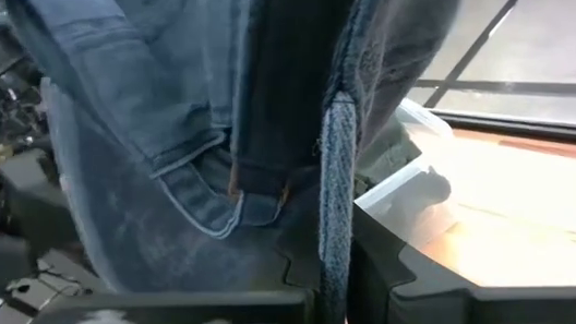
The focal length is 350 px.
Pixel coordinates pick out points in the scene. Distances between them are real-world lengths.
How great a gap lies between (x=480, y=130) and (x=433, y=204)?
19.6 centimetres

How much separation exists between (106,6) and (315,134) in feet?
0.345

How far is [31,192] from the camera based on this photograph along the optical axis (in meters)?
0.197

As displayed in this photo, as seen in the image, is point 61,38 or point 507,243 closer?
point 61,38

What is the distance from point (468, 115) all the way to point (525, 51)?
1724 millimetres

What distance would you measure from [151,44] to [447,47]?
8.199ft

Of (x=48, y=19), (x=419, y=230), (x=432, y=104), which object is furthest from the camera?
(x=432, y=104)

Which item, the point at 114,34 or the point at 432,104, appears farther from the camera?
the point at 432,104

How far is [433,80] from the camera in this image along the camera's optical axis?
211.2cm

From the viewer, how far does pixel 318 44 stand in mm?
82

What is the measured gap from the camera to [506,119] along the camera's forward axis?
0.511m

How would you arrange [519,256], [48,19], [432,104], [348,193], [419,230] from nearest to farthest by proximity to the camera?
[348,193], [48,19], [519,256], [419,230], [432,104]

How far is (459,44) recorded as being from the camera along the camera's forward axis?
2.228 m

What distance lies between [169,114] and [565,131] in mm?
510

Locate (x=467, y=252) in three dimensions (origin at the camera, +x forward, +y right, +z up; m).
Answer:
(0.422, 0.218, -0.110)

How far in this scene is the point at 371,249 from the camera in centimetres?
7.3

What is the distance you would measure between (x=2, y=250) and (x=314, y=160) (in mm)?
154

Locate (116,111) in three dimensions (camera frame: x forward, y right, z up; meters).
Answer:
(0.138, -0.066, 0.019)

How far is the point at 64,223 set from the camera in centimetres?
19.1

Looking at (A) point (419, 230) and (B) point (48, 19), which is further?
(A) point (419, 230)

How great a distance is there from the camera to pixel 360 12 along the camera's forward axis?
71 mm

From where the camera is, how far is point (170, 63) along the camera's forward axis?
0.479 feet

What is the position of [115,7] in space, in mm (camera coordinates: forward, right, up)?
(143, -69, 62)
